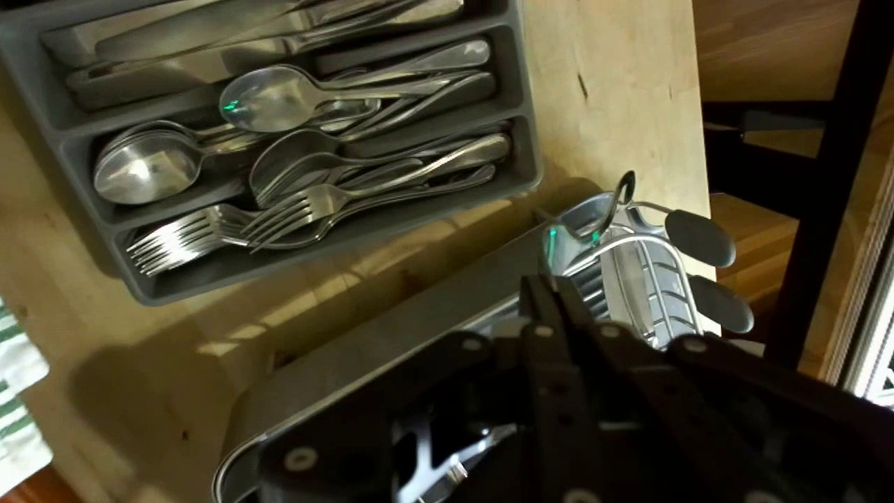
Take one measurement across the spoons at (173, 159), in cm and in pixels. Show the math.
Actual span ≈ 3.9 cm
Edge pixels: (164, 131), (183, 189)
Span in the image = √((183 − 164)² + (189 − 131)²) = 61 px
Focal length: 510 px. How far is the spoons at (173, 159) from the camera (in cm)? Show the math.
Depth = focal length × actual span ÷ span in the image = 510 × 3.9 ÷ 61 = 32.6 cm
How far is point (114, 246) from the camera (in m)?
0.34
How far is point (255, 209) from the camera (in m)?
0.37
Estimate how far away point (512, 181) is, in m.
0.40
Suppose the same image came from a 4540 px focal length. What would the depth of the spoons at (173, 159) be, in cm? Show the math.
Depth = focal length × actual span ÷ span in the image = 4540 × 3.9 ÷ 61 = 290.3 cm
